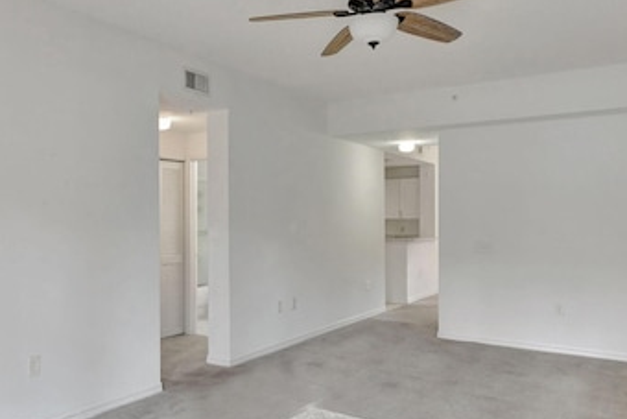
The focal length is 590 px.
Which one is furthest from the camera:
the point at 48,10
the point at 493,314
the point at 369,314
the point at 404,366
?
the point at 369,314

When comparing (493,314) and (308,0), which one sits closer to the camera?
(308,0)

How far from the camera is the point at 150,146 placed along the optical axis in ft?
13.8

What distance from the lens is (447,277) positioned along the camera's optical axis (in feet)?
21.3

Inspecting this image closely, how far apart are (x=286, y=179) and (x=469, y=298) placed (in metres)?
2.28

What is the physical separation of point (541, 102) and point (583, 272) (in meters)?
1.65

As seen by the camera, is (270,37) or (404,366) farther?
(404,366)

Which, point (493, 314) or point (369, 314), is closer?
point (493, 314)

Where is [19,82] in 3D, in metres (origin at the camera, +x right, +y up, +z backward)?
(-1.71, 0.74, -3.25)

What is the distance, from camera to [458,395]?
450 centimetres

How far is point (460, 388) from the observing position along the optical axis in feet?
15.4

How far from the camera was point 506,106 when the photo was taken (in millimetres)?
5806

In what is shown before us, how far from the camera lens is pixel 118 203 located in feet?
13.0

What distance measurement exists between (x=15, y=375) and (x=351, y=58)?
336 centimetres

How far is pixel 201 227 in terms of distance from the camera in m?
6.82

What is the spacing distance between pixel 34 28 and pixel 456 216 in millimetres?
4588

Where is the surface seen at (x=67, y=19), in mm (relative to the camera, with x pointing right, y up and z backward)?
(-1554, 1199, -3541)

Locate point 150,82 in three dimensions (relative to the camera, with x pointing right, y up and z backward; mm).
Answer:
(-1203, 936, -4205)

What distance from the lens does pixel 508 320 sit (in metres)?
6.25

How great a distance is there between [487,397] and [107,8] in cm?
374

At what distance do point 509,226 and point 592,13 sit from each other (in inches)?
105

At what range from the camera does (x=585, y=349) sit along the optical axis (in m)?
5.90

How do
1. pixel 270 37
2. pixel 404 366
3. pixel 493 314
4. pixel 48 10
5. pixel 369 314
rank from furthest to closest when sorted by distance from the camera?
pixel 369 314 → pixel 493 314 → pixel 404 366 → pixel 270 37 → pixel 48 10
